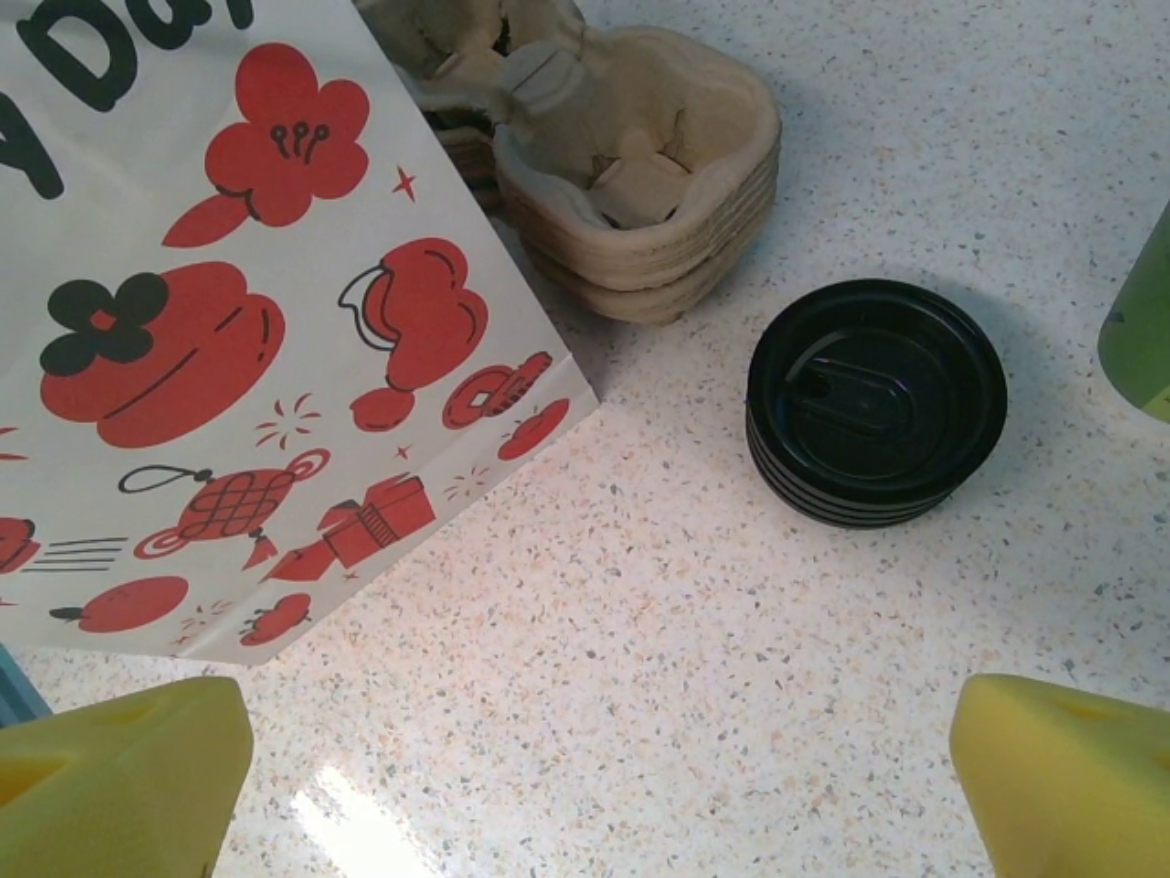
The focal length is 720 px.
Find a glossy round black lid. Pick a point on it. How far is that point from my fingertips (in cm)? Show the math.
Where the fingertips would meet: at (598, 712), depth ≈ 9.3 cm
Glossy round black lid: at (874, 385), depth ≈ 27.7 cm
Forward = object depth − fingertip depth = 27.7 − 9.3 = 18.4 cm
Right of the fingertips ≈ 11.0 cm
Down from the fingertips ≈ -5.8 cm
Distance = √(forward² + right² + down²) = √(18.4² + 11.0² + (-5.8)²) = 22.2 cm
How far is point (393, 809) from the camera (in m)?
0.303
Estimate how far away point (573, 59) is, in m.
0.309
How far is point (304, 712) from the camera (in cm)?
33.0
